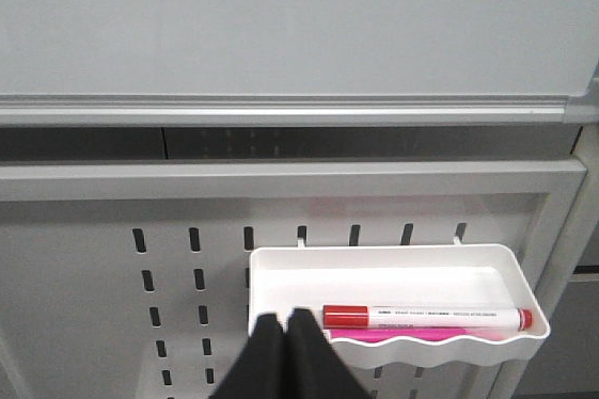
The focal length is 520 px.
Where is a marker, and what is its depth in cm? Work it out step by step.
Position in the image: (340, 317)
Endpoints: (323, 316), (532, 318)
Size in pixels = sqrt((532 - 323)^2 + (318 - 316)^2) = 209 px
Real size ≈ 13.9 cm
Depth = focal length * real size / size in pixels = 520 * 13.9 / 209 = 34.6 cm
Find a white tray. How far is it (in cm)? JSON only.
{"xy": [468, 276], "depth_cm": 38.8}
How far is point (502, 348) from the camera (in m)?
0.340
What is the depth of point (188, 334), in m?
0.448
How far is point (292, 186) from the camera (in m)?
0.349
